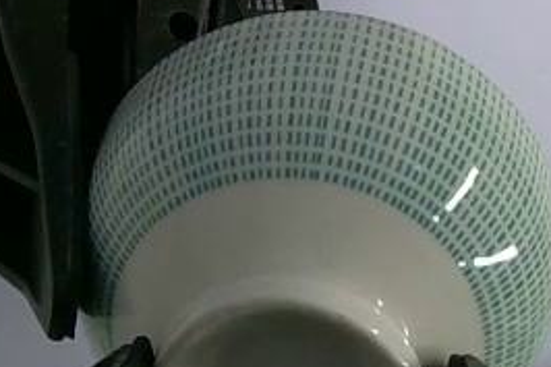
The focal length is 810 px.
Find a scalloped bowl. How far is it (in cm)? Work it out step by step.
Pixel: (324, 202)
Edges: (158, 357), (512, 106)
Apparent size = √((512 − 158)² + (357 − 106)²) = 434 px
Actual size ≈ 8.2 cm
Depth = focal length × actual size ÷ apparent size = 810 × 8.2 ÷ 434 = 15.3 cm
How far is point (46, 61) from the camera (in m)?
0.176
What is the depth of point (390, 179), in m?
0.141
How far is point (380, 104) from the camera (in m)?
0.144
